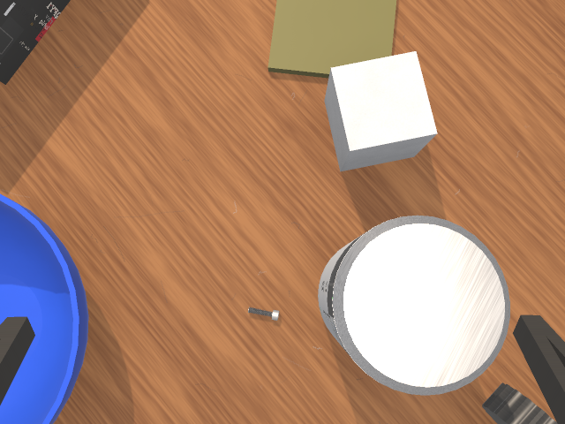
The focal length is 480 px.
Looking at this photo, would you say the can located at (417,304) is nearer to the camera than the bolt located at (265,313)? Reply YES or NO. YES
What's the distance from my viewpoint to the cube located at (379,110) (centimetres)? approximately 26.9 centimetres
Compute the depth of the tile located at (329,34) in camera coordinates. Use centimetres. approximately 32.3 centimetres
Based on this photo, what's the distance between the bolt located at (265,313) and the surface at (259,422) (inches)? approximately 2.6 inches
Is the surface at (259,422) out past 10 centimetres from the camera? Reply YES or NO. YES
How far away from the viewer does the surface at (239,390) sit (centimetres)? approximately 29.7 centimetres
